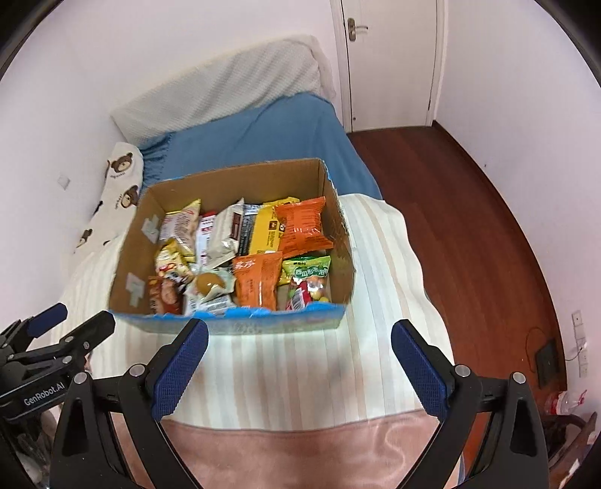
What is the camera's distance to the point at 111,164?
3.385 feet

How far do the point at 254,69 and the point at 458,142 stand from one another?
1.611 m

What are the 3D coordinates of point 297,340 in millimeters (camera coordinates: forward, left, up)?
(313, -3, -118)

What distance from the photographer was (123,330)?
13.08 inches

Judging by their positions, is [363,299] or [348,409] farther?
[363,299]

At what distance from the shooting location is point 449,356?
10.56 inches

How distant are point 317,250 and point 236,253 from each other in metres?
0.122

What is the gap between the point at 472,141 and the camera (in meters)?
1.207

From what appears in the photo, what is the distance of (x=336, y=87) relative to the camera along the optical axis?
1.301 m

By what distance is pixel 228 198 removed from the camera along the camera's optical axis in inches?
15.83

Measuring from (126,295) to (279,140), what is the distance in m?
0.978

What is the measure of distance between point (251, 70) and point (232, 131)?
17.85 inches

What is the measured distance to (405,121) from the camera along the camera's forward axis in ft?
5.169

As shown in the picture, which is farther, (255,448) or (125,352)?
(125,352)

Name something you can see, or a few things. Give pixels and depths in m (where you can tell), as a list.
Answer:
- dark wooden floor (469, 225): 1.131 m
- green candy bag (307, 269): 0.327 m
- orange packet (257, 282): 0.320 m
- white door (390, 56)

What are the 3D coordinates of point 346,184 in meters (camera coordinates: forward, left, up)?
(0.838, -0.190, 0.269)

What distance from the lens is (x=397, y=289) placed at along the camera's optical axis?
330 millimetres

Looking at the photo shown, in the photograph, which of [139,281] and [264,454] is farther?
[139,281]
